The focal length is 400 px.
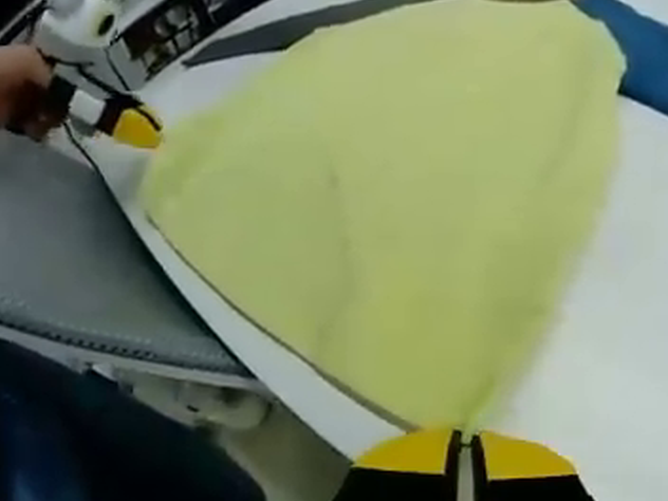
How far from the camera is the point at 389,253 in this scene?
178mm

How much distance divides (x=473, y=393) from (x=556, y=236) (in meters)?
0.08

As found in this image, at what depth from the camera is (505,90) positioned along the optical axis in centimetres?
22.6

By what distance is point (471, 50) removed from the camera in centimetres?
27.4

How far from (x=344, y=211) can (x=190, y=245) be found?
10.9 cm

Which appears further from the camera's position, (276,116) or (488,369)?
(276,116)

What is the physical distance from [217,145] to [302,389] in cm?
23.3

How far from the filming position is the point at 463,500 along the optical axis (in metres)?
0.11

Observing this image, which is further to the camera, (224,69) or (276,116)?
(224,69)

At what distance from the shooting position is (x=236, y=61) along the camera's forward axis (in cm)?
48.5

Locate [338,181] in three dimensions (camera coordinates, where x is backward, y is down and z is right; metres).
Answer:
(-0.226, -0.039, 0.002)

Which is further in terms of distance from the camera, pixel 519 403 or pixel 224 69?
pixel 224 69

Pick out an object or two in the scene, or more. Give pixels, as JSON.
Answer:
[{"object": "grey mesh chair seat", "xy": [38, 270]}]

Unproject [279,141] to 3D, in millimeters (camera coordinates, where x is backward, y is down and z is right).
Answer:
(-281, -76, -42)

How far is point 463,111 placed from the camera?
8.92 inches

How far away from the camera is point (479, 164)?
193 mm

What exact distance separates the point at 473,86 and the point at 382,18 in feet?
0.70

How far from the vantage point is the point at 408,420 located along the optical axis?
13.1cm
